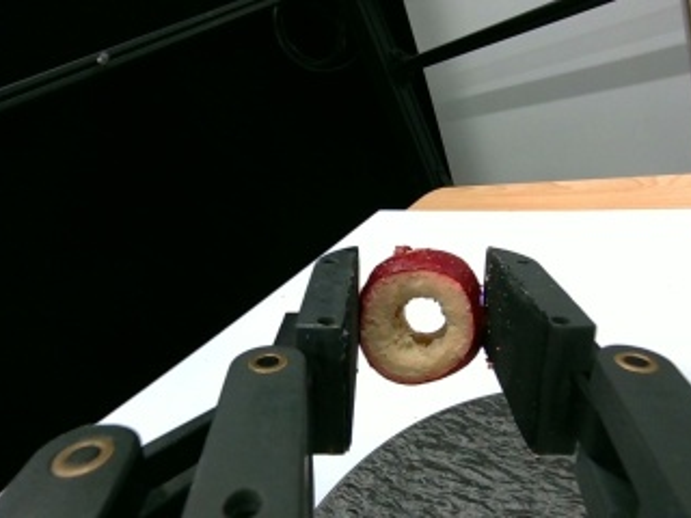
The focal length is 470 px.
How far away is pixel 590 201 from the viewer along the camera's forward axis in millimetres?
415

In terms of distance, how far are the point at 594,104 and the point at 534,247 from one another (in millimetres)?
1189

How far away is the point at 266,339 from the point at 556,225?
0.902ft

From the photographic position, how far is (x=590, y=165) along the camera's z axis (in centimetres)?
140.1

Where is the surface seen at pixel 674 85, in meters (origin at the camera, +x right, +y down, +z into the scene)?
(0.870, -0.460, 1.166)

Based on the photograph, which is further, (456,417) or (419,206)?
(419,206)

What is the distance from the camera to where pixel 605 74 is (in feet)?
4.110

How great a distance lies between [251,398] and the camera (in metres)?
0.063

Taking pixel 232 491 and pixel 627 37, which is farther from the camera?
pixel 627 37

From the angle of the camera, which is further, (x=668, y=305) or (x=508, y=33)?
(x=508, y=33)

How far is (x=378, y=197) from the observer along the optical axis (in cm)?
160.3

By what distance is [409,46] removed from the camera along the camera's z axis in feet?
4.719

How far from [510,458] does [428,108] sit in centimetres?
141.9

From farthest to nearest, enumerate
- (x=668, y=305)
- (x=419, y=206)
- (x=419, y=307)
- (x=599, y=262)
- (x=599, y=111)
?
(x=599, y=111)
(x=419, y=206)
(x=419, y=307)
(x=599, y=262)
(x=668, y=305)

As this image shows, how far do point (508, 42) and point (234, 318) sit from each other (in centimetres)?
116.0

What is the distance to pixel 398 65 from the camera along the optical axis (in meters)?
1.399

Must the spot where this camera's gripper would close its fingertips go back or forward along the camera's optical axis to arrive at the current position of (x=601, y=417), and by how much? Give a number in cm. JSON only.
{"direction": "back", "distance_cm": 4.9}

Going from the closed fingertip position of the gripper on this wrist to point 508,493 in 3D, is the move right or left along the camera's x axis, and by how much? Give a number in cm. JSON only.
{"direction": "right", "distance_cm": 5.0}

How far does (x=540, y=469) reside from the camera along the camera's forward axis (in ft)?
0.621

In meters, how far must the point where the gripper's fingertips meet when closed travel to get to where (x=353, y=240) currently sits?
0.455

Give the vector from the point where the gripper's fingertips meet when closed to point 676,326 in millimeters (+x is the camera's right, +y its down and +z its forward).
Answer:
(157, 29, 122)

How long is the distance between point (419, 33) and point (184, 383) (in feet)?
4.686

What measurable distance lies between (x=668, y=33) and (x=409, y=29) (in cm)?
71.4

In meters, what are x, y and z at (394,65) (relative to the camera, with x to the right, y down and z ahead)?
(0.149, -0.583, 1.404)

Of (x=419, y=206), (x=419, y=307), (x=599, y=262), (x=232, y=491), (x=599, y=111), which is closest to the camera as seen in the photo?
(x=232, y=491)

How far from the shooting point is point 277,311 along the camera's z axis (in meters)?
0.483

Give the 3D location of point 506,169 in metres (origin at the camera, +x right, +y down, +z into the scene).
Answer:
(0.558, -0.310, 1.585)
